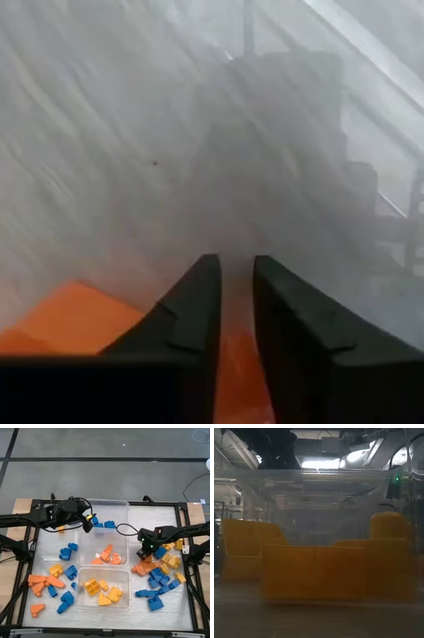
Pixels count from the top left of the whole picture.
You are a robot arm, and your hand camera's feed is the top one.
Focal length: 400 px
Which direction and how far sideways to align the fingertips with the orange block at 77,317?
Should be 4 centimeters left.
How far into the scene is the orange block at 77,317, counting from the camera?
Close to 10 centimeters.
